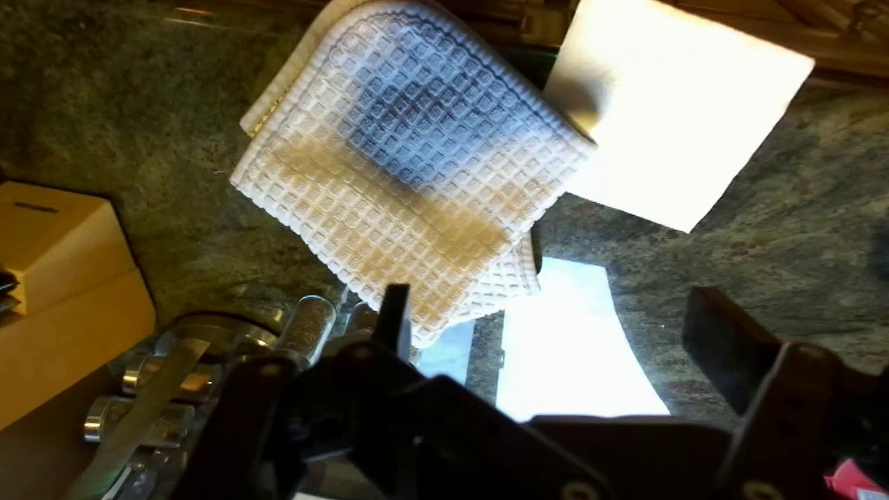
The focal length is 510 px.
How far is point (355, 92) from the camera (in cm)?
36.7
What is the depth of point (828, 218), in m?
0.393
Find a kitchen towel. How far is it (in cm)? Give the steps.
Pixel: (414, 155)
Edge pixels: (292, 54), (533, 268)
Size in pixels = √((533 - 292)² + (268 - 54)²) = 322 px
Physical size ≈ 24.7 cm
Distance from the camera = focal length × physical size / size in pixels = 510 × 24.7 / 322 = 39.1 cm
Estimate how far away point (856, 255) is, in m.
0.409
